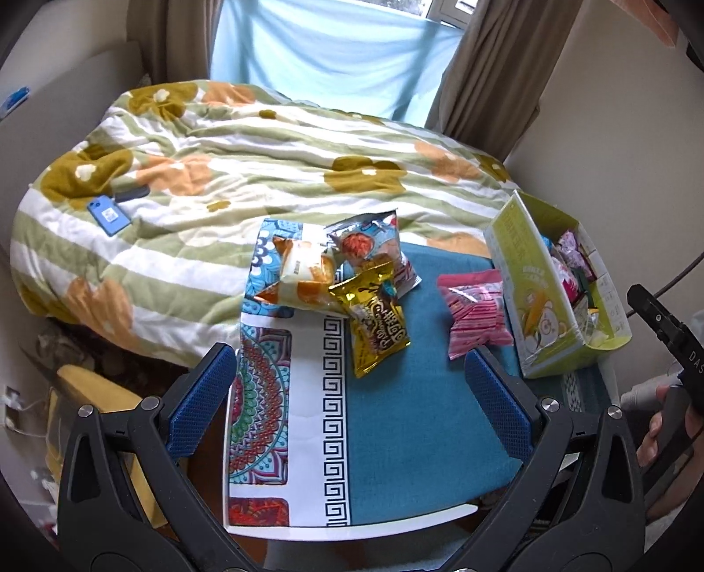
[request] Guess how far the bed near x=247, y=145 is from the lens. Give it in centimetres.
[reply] 79.3 cm.
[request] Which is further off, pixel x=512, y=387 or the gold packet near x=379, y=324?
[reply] The gold packet near x=379, y=324.
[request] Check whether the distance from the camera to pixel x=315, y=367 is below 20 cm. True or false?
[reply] False.
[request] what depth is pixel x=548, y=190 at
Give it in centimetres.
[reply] 108.7 cm.
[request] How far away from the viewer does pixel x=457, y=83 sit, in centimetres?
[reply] 106.8 cm.
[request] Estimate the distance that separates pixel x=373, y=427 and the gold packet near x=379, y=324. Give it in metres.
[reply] 0.123 m.
